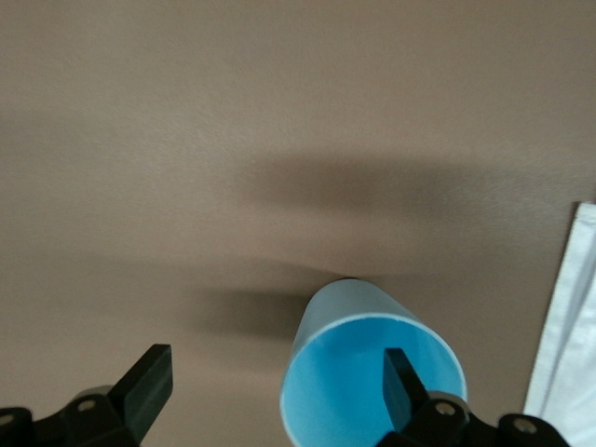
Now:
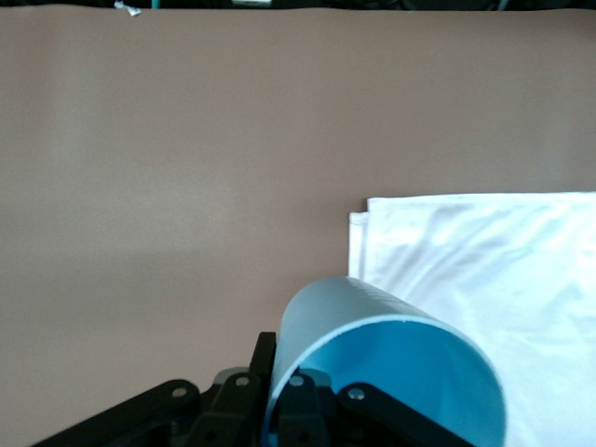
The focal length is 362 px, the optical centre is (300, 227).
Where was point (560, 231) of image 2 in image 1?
out of view
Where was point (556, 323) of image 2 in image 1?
out of view
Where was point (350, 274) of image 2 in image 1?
[554, 302]
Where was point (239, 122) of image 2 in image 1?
[420, 14]
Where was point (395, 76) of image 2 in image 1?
out of view
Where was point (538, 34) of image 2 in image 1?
out of view
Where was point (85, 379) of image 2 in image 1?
hidden
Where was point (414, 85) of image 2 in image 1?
out of view
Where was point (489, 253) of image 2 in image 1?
out of view
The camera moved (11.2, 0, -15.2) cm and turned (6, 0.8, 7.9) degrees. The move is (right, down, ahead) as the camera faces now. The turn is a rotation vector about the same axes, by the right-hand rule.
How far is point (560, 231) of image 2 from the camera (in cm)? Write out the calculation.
In image 1: out of view, so can't triangulate
Estimated depth ≈ 37.5 cm
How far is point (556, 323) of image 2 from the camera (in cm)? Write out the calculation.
In image 1: out of view, so can't triangulate
Estimated depth ≈ 38.0 cm
